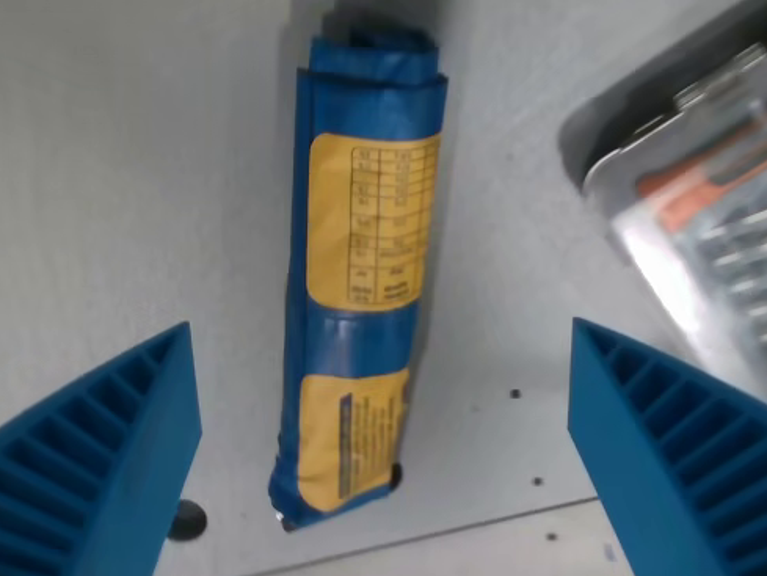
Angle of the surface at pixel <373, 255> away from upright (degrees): 83
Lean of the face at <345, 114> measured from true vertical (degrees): 71
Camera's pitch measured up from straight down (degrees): 24
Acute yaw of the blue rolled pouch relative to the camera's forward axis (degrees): 8
